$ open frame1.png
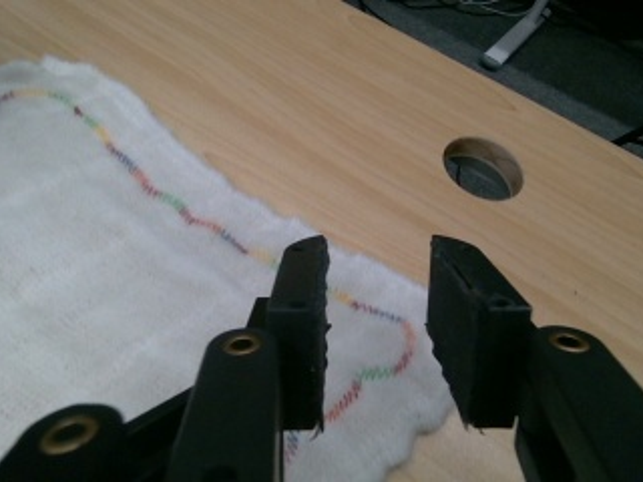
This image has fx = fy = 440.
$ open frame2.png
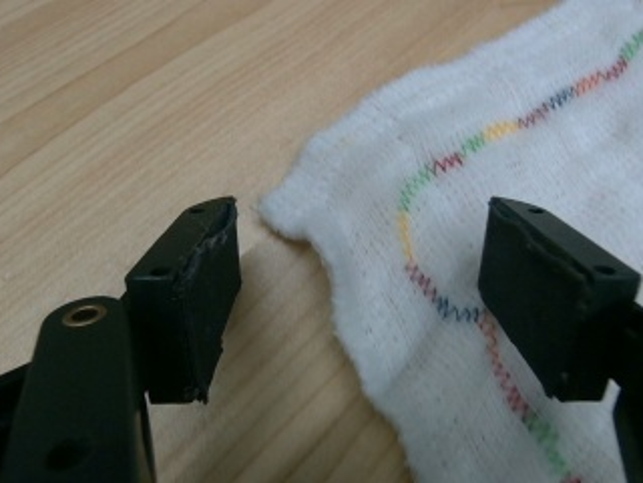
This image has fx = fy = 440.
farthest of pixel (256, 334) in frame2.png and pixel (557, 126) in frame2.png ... pixel (557, 126) in frame2.png
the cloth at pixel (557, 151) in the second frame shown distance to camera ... 12 centimeters
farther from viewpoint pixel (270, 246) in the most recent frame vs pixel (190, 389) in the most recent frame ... pixel (270, 246) in the most recent frame
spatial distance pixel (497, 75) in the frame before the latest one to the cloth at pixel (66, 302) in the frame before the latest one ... 156 centimeters
